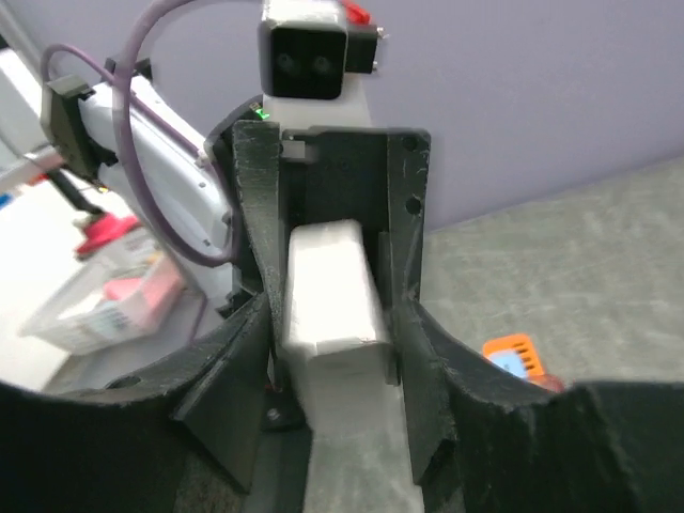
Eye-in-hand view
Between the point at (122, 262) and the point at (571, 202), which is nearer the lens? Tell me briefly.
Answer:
the point at (571, 202)
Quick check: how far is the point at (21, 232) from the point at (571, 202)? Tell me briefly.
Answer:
About 173.4 cm apart.
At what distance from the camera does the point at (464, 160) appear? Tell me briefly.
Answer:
It's roughly 71.0 cm from the lens.
